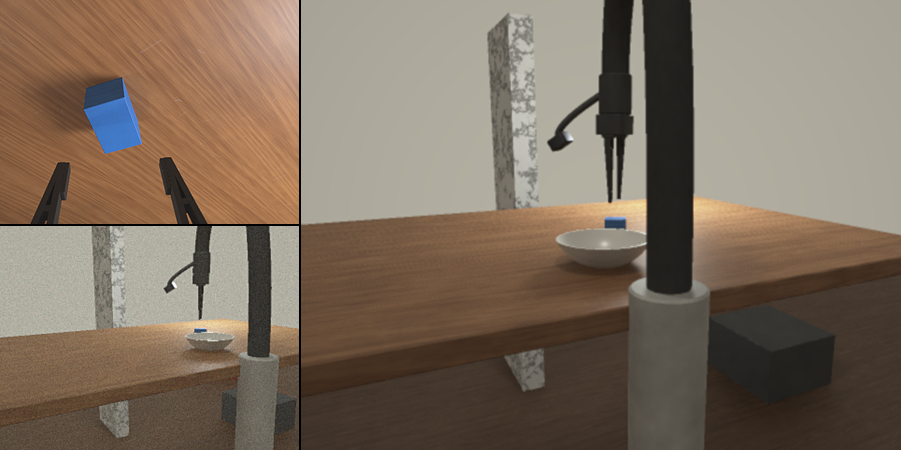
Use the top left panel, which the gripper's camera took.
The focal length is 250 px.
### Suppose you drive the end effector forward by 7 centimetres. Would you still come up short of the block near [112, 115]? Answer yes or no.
no

